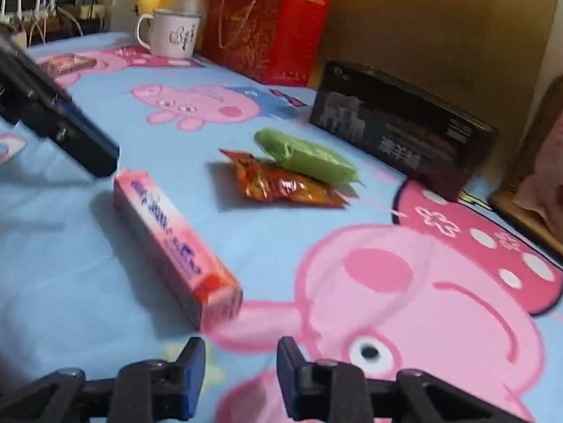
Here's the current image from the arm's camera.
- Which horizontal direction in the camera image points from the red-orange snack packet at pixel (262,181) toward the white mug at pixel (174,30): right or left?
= left
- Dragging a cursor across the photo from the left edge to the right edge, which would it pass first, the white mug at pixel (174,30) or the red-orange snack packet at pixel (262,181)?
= the white mug
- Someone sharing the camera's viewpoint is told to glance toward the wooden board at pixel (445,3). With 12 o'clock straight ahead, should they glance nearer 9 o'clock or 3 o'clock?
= 3 o'clock
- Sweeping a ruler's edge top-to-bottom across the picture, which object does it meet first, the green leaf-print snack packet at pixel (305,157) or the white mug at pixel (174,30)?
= the white mug
